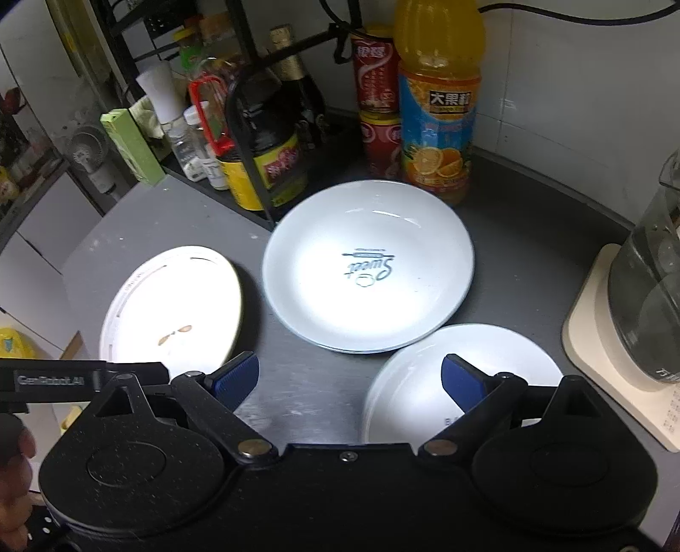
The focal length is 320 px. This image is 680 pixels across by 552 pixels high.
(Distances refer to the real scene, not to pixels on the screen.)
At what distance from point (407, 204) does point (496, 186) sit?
0.120m

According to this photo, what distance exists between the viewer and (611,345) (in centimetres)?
19.9

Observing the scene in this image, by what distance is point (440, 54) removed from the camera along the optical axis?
0.647 feet

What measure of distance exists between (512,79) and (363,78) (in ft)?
0.519

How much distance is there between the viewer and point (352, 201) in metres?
0.340

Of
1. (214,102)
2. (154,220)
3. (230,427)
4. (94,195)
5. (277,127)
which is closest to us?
(230,427)

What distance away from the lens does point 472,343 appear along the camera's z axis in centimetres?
24.1

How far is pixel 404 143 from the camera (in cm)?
30.2

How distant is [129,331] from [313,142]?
1.065 ft

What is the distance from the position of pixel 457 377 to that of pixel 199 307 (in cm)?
29.0

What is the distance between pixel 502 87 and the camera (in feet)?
0.838

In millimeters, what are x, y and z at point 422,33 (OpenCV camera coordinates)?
(58, -197, 190)

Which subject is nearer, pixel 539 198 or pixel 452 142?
pixel 452 142

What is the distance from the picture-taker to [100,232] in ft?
1.484

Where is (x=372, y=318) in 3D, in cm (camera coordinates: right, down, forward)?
(2.1, 3.4, 28.6)

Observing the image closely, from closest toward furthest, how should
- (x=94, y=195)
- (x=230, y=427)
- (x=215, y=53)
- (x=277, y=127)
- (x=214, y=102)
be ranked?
(x=230, y=427)
(x=215, y=53)
(x=214, y=102)
(x=277, y=127)
(x=94, y=195)

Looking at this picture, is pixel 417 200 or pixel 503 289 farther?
pixel 417 200

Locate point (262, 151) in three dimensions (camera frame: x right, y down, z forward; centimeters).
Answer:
(-8.9, -13.1, 29.3)

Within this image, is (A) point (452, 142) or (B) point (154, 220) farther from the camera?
(B) point (154, 220)

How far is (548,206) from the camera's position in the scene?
1.009 ft

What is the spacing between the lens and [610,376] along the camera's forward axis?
0.198 meters

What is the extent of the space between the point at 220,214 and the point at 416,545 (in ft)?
1.435

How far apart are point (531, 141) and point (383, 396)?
305 millimetres
